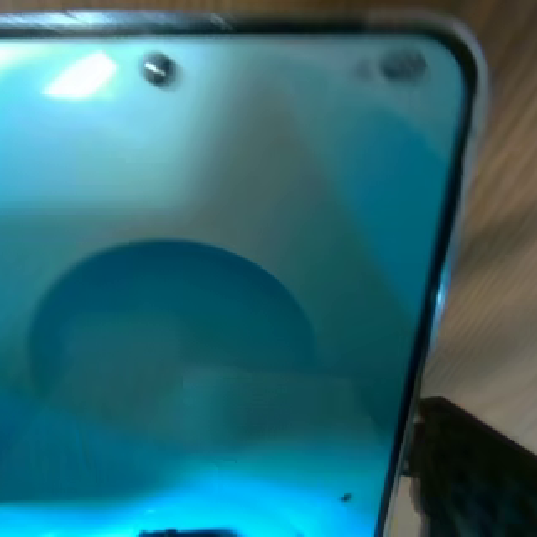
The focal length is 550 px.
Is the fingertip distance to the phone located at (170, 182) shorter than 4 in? Yes
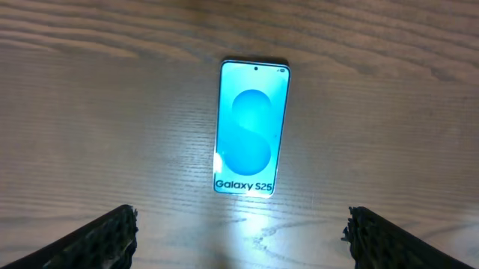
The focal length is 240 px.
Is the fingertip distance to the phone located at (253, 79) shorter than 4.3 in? No
